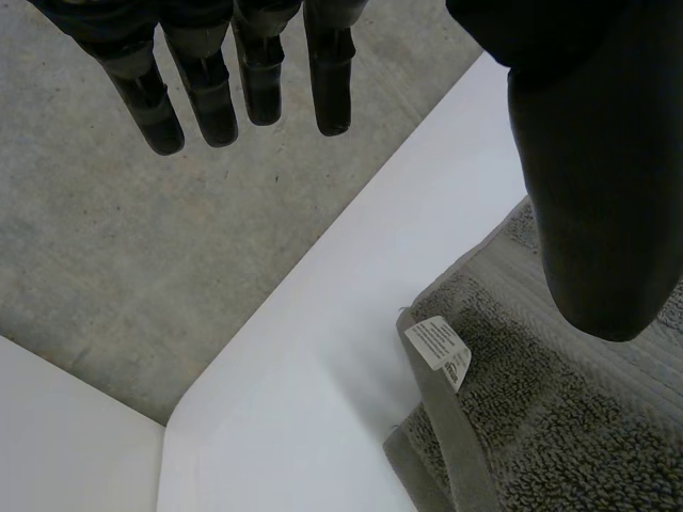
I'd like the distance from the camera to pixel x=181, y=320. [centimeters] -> 56.3 centimetres
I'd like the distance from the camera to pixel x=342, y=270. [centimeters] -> 48.4 centimetres
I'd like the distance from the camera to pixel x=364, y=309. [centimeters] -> 39.8 centimetres
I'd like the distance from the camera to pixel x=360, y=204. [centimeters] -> 57.4 centimetres
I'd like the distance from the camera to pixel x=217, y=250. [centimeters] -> 55.9 centimetres
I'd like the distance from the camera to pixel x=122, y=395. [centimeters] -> 55.6 centimetres
